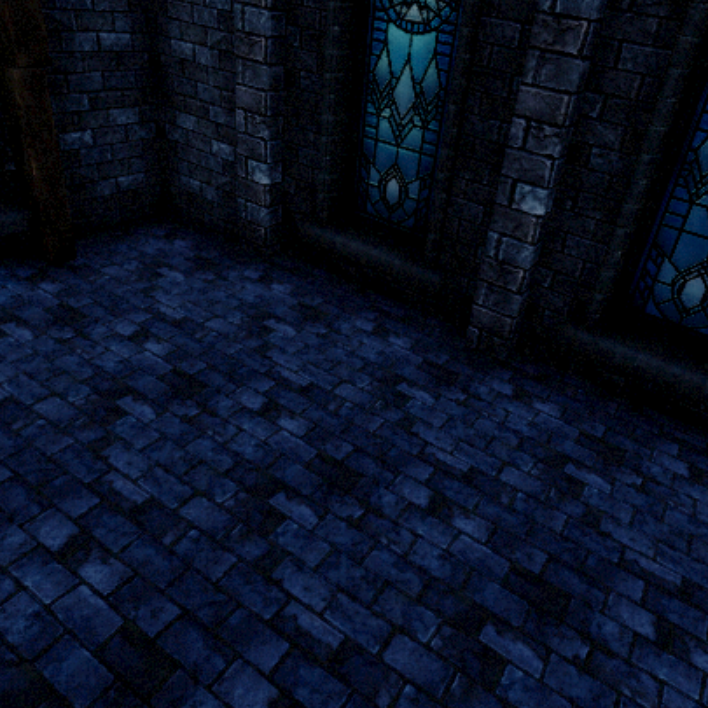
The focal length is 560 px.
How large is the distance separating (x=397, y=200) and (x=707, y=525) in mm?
3966

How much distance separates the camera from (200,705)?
2.82 meters

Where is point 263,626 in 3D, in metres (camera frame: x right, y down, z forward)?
(-0.44, 1.39, 3.11)

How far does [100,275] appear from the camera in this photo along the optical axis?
19.5ft

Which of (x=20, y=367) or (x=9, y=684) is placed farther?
(x=20, y=367)

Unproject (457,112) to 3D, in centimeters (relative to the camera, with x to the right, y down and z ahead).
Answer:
(89, -207, 456)

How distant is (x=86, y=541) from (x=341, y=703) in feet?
5.55

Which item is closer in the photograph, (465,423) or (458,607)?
(458,607)

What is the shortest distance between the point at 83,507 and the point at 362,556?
169cm

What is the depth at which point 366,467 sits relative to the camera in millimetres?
4033

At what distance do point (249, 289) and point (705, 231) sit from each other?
4.30 metres

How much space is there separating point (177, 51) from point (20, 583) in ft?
17.2

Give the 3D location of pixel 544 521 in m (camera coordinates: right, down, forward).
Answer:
(1.29, 1.11, 3.72)

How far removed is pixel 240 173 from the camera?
6182mm

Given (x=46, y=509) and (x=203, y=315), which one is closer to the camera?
(x=46, y=509)

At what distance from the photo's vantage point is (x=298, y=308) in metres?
5.72

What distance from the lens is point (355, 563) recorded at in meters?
3.42

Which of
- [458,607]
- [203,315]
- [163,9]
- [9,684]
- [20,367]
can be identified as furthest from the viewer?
[163,9]

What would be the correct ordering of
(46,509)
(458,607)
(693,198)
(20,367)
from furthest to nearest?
(20,367) > (693,198) > (46,509) > (458,607)

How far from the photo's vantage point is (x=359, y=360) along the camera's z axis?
199 inches

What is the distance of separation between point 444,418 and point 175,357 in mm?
2297

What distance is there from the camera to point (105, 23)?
574 centimetres

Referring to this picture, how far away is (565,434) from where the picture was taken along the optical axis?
4.42 m
